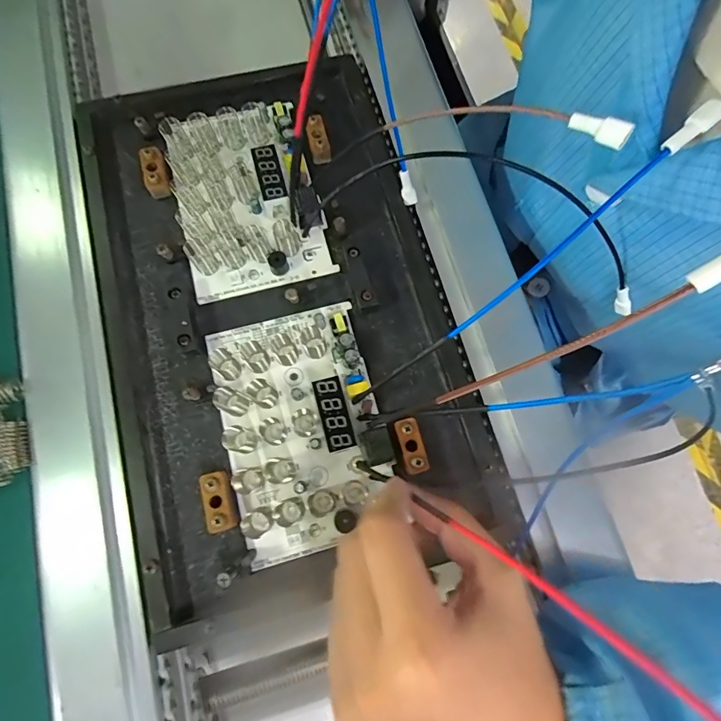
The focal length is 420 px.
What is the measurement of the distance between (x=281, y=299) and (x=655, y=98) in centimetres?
20.7

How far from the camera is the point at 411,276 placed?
0.270 metres

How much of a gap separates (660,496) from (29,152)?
4.491 ft

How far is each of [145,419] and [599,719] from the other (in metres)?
0.246

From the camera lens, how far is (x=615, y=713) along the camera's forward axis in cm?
14.6

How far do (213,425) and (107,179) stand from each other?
0.182 m

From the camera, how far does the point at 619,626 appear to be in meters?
0.182

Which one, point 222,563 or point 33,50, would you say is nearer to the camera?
point 222,563

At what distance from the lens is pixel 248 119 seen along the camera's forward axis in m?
0.291

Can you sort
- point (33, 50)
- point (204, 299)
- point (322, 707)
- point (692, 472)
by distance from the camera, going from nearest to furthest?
point (204, 299) → point (322, 707) → point (33, 50) → point (692, 472)

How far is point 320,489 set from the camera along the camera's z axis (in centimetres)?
23.7

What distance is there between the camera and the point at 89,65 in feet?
1.133

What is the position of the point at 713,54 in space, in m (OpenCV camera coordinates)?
(0.140, -0.121, 0.166)

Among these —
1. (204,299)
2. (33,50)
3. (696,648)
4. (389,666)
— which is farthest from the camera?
(33,50)

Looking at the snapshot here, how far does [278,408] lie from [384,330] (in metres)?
0.081

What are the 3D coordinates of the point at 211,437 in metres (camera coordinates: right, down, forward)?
(-0.086, 0.044, 0.242)

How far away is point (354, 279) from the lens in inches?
10.40

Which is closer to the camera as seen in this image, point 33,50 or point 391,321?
point 391,321

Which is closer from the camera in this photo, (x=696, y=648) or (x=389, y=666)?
(x=389, y=666)

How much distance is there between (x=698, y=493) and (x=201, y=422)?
1.200 m

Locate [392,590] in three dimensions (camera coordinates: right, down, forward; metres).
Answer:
(0.011, 0.079, 0.144)

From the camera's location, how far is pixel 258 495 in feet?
0.770

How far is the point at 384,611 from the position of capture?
0.467 feet
